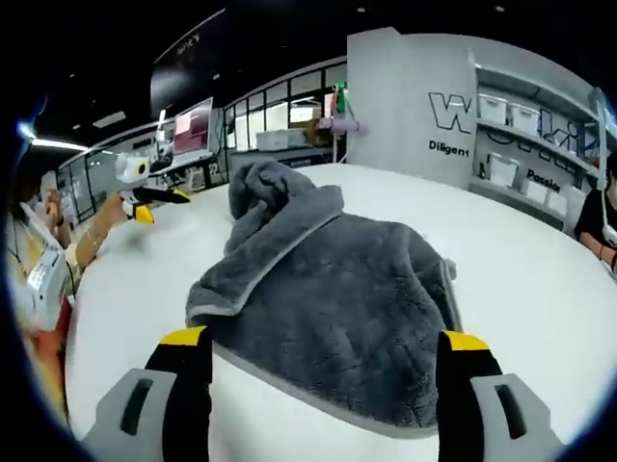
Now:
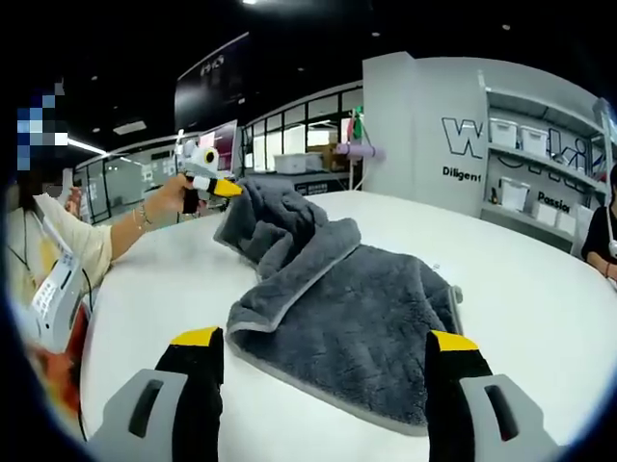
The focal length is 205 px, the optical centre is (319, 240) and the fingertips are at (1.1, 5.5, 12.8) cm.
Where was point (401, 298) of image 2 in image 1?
[386, 273]
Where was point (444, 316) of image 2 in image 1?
[437, 293]
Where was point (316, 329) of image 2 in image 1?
[286, 311]
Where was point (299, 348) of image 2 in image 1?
[266, 334]
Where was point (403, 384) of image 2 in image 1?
[388, 377]
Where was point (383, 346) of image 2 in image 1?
[365, 330]
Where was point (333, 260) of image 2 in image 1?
[306, 230]
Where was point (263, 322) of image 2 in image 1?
[225, 305]
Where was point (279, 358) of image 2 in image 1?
[243, 346]
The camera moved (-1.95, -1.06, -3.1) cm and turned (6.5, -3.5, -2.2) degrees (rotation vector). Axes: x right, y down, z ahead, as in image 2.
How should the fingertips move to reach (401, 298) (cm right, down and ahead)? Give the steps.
In image 1: (386, 273)
Lens distortion: small
Corrected for the turn = (386, 273) rotated by (-6.5, 3.5, 2.2) degrees = (400, 301)
Disparity in y = 301 - 298 = 3 px, too small to triangulate
Depth ≈ 23.0 cm
Right of the camera ≈ 10.0 cm
Down from the camera ≈ 7.2 cm
Offset = (right, down, depth) - fingertips = (10.0, 7.2, 23.0) - (1.1, 5.5, 12.8) = (8.9, 1.7, 10.2) cm
Between the fingers? no
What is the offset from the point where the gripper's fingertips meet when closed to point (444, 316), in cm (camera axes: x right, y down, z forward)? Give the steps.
In image 1: (437, 293)
Lens distortion: too large to triangulate
Depth ≈ 19.7 cm
Right of the camera ≈ 14.8 cm
Down from the camera ≈ 9.0 cm
Offset = (right, down, depth) - fingertips = (14.8, 9.0, 19.7) - (1.1, 5.5, 12.8) = (13.7, 3.5, 6.9) cm
Between the fingers? no
